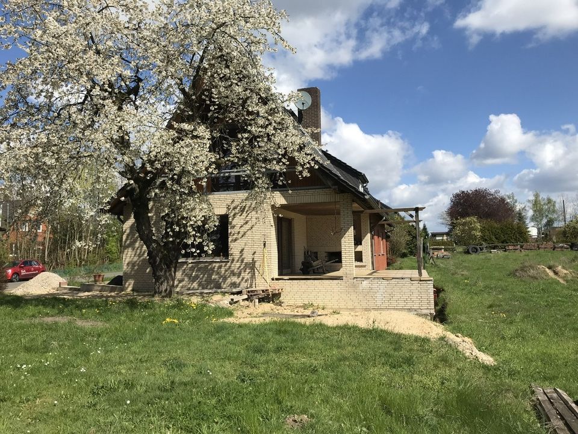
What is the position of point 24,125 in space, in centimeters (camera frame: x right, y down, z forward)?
(-616, -212, 1022)

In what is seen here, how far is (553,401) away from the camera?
16.5 ft

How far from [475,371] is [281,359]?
281cm

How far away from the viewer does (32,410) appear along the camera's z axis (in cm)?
440

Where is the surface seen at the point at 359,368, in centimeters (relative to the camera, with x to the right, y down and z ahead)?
(97, 209, 605)

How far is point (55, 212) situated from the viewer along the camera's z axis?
1138 centimetres

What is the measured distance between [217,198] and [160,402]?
1111 cm

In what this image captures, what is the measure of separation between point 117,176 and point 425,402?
28.3 ft

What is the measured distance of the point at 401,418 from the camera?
172 inches

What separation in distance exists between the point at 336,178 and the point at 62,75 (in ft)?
25.8

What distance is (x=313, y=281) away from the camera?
13.9 meters

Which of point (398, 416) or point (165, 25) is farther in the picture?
point (165, 25)

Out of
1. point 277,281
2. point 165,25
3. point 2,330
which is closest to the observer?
point 2,330

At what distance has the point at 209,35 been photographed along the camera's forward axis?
11.0 m

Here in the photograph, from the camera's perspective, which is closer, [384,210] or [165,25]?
[165,25]

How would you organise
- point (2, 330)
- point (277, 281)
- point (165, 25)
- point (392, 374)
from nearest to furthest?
point (392, 374) → point (2, 330) → point (165, 25) → point (277, 281)

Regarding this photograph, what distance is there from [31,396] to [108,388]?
0.76 m

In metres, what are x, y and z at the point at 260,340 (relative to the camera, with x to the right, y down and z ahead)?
(-0.50, 2.16, 7.71)

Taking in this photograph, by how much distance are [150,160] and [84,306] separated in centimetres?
420

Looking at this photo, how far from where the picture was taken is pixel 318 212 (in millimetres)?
18906

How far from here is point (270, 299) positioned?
543 inches

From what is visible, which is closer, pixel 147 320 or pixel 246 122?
pixel 147 320

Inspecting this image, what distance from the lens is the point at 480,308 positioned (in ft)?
45.6
